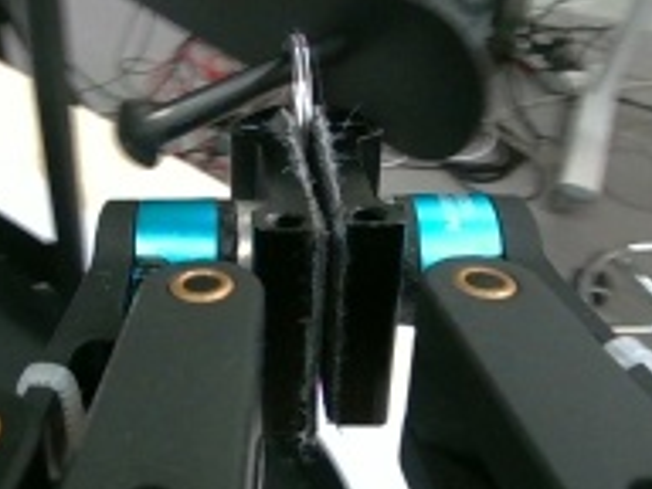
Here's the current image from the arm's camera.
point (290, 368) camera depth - 3.8 in
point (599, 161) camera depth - 59.8 in
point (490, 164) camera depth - 61.3 in
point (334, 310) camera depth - 3.7 in
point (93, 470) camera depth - 2.1 in
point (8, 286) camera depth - 11.3 in
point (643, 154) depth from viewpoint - 66.0 in
